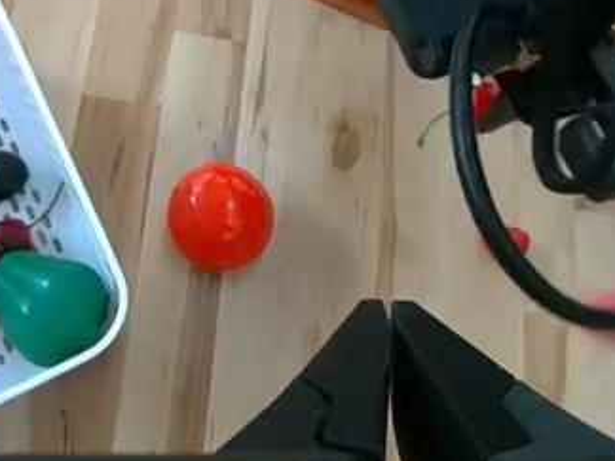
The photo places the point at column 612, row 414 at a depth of 36.3 cm.
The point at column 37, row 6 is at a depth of 35.4 cm.
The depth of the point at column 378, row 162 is 37.2 cm.
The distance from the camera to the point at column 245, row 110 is 36.4 cm.
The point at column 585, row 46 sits 20.8 cm from the camera.
